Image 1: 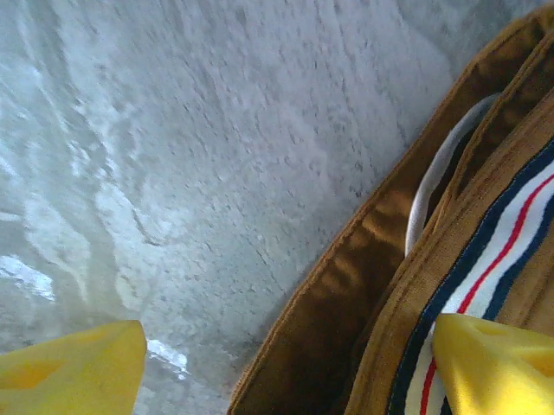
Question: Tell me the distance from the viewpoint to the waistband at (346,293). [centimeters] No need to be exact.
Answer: 12

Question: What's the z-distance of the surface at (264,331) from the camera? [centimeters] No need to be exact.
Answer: 12

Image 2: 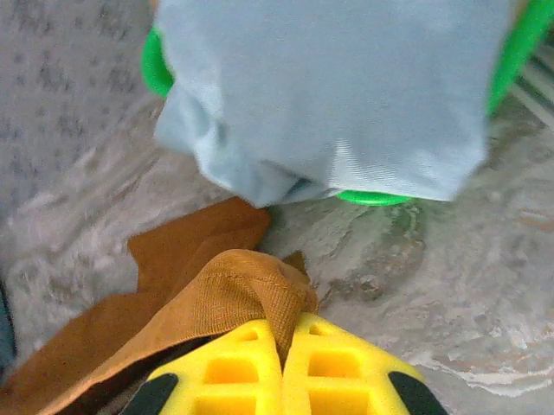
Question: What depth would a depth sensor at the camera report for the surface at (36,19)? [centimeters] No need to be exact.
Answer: 40

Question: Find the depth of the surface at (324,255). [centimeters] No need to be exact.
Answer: 35

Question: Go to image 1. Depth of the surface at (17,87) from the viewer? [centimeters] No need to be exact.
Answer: 9

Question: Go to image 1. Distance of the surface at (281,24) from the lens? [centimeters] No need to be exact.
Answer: 11

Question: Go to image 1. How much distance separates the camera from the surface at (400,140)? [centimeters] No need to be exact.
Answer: 13

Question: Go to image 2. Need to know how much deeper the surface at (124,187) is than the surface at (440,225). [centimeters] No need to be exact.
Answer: 18

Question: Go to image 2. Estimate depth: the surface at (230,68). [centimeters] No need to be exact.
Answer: 25

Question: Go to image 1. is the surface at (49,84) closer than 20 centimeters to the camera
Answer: Yes

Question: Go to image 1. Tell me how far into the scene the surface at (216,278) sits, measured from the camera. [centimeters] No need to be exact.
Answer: 11

